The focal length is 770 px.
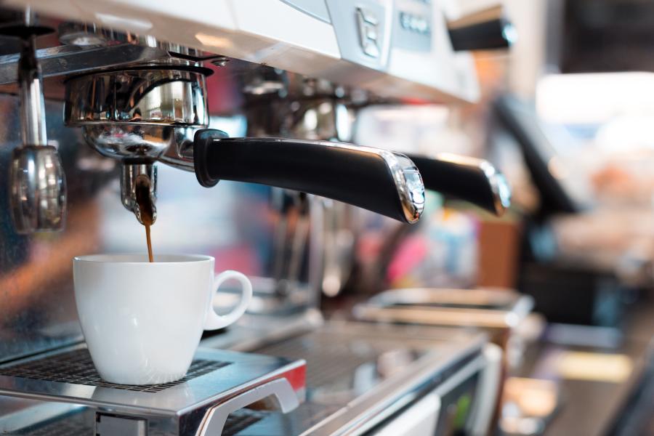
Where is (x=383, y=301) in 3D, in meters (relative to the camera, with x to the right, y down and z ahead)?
(0.08, 0.12, 1.13)

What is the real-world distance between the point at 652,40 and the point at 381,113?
1649 millimetres

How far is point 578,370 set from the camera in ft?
4.19

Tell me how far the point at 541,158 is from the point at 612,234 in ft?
1.30

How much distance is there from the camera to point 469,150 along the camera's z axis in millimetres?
2221

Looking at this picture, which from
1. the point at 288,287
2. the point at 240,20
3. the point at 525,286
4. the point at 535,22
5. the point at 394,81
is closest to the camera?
the point at 240,20

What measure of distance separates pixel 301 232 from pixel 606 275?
2.96ft

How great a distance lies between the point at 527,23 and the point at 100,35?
228cm

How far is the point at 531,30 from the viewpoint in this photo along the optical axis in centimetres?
254

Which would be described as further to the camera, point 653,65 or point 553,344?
point 653,65

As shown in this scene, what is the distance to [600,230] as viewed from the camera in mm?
2064

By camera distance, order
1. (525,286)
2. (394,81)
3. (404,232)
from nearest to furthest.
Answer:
(394,81) → (404,232) → (525,286)

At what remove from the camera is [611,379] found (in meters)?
1.22

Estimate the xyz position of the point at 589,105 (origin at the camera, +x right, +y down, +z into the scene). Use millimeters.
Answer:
(1078, -461, 3168)

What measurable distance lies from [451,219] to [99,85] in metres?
1.30

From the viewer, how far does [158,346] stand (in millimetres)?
471

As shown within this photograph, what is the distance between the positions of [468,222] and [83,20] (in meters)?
1.42

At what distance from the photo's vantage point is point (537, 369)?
1266 millimetres

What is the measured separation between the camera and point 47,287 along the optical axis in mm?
609

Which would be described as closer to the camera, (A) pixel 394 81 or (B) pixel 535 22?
(A) pixel 394 81

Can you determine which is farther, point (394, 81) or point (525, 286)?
point (525, 286)

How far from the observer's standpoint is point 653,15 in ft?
8.86

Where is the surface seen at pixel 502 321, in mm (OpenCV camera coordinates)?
(218, 129, 959)
